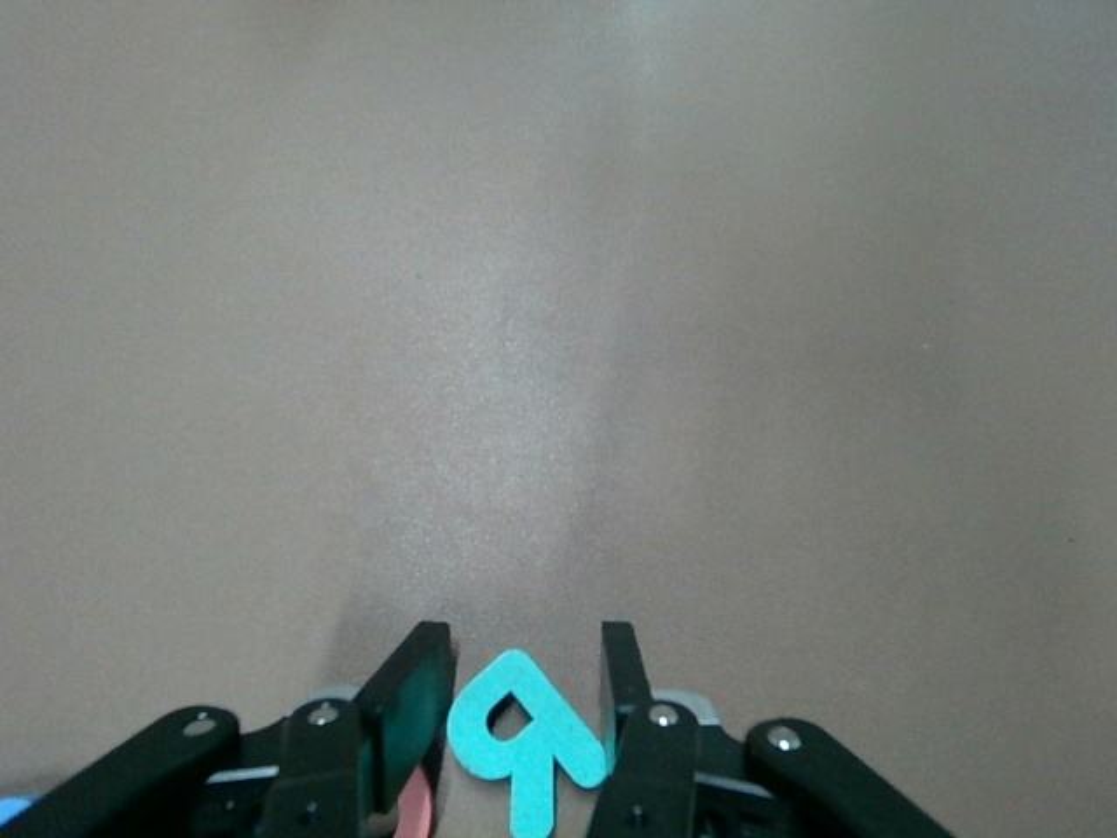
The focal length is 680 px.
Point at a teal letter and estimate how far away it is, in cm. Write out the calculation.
Pixel: (524, 742)
Endpoints: (484, 779), (569, 708)
Apparent size = sqrt((569 - 484)^2 + (779 - 708)^2) = 111 px
Real size: about 2.3 cm
Depth = focal length * real size / apparent size = 680 * 2.3 / 111 = 14.1 cm
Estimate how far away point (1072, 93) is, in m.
0.24
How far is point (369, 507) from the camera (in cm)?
17.3
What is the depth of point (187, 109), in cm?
22.5
